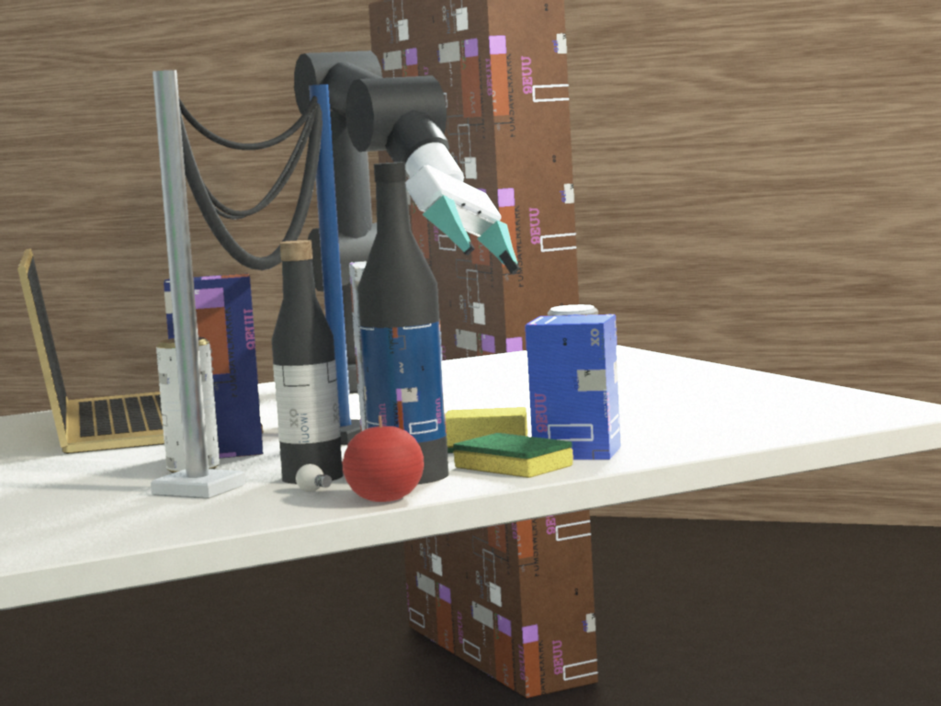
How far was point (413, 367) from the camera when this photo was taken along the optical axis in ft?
5.180

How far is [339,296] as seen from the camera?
1.827 meters

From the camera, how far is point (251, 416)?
177.9cm

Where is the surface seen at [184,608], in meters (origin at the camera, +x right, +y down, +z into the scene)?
(-0.767, 0.683, 4.532)

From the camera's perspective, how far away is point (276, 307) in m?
5.587

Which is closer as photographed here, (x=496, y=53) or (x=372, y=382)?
(x=372, y=382)

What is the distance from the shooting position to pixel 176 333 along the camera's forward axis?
1595 mm

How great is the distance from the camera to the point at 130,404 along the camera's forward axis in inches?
82.67

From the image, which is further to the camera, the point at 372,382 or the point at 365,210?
the point at 365,210

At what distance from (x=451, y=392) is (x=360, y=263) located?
1.506ft

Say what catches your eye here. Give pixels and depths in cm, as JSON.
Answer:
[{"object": "box", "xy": [574, 383], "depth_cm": 165.2}]

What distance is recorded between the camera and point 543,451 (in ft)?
5.257

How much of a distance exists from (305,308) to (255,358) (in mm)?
180

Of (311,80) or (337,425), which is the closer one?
(337,425)

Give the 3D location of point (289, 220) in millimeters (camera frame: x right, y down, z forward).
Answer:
(-592, -433, 5523)

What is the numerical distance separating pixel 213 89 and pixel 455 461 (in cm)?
409.7

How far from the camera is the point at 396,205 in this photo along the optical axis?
1580 mm

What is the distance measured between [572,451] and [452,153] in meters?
2.105
